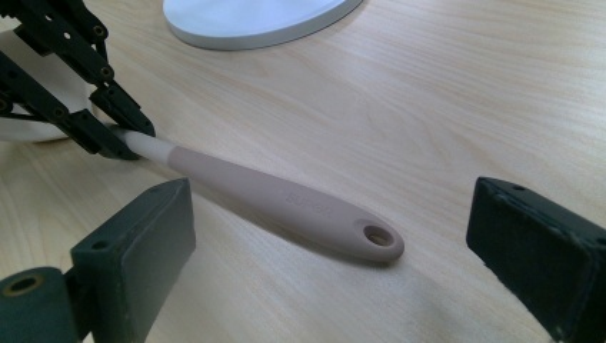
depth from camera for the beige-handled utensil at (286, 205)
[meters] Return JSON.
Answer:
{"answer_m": 0.145}
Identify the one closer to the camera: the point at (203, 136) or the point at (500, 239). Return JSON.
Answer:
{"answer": "point at (500, 239)"}
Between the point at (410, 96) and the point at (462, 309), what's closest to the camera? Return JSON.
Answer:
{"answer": "point at (462, 309)"}
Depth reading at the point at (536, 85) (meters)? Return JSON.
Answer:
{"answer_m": 0.182}
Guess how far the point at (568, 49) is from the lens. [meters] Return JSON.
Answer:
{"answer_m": 0.194}
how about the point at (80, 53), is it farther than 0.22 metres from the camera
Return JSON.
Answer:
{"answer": false}
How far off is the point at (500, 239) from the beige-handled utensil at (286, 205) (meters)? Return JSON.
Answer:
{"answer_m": 0.088}
